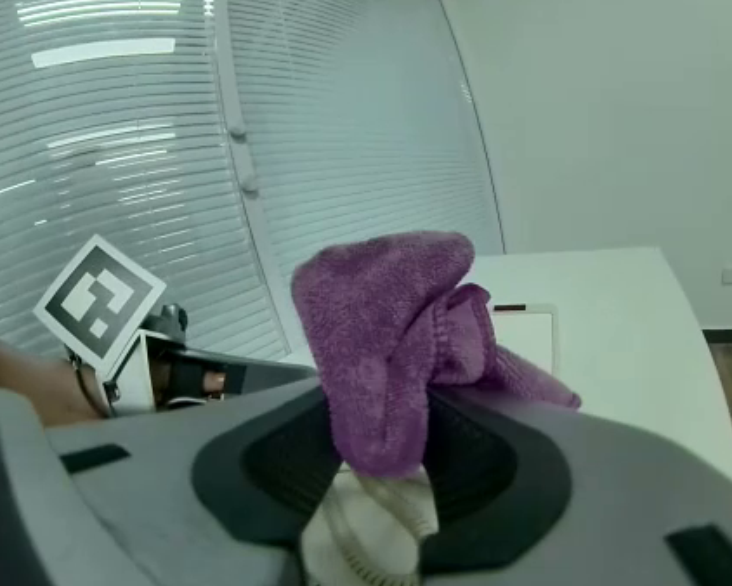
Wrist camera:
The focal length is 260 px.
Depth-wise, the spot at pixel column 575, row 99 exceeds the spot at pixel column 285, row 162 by 0.210 m.
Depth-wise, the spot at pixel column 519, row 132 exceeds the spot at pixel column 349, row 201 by 0.305 m.
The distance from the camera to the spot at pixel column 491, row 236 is 1.132 m.
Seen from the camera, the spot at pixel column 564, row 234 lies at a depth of 0.994 m.
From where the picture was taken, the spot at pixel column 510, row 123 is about 0.923 m away.
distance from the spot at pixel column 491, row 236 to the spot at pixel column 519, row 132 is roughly 0.505 m
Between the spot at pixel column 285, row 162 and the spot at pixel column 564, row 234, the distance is 1.192 m.
